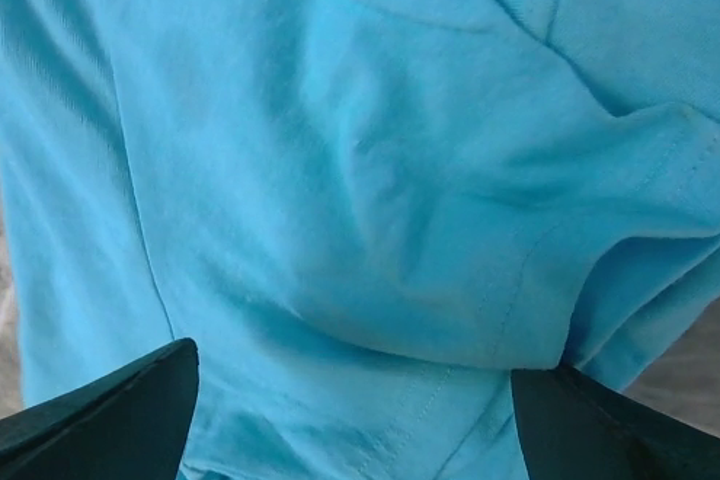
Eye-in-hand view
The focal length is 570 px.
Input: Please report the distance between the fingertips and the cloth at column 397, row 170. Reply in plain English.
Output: From the fingertips, the distance to the cloth at column 397, row 170 comes to 4.8 cm.
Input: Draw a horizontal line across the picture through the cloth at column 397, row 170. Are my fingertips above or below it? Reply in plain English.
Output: In the picture, the fingertips are below the cloth at column 397, row 170.
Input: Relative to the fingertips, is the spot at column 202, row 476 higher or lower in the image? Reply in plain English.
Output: The spot at column 202, row 476 is lower in the image.
